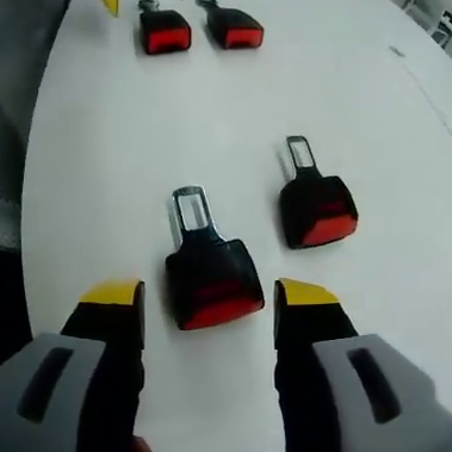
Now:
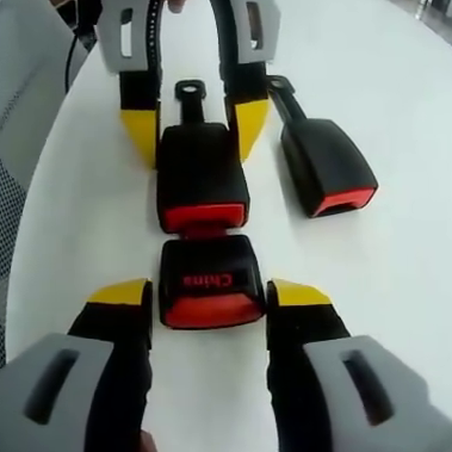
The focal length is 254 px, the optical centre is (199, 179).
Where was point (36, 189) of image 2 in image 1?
[53, 56]
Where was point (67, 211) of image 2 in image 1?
[78, 60]
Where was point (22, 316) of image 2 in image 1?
[46, 112]
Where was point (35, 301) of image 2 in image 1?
[57, 101]
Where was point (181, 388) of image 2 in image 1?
[155, 122]
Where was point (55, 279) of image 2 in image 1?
[72, 88]
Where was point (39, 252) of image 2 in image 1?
[60, 79]
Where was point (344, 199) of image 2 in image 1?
[242, 36]
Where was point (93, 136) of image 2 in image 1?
[89, 30]
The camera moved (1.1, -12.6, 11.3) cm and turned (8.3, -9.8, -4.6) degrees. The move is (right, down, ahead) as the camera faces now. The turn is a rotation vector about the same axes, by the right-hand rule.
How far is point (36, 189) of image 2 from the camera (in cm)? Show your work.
Same point in image 1: (53, 56)
Lens distortion: too large to triangulate
Depth by eye ≈ 17.0 cm
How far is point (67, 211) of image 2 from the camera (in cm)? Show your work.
Same point in image 1: (78, 60)
Lens distortion: too large to triangulate
Depth by eye ≈ 15.9 cm
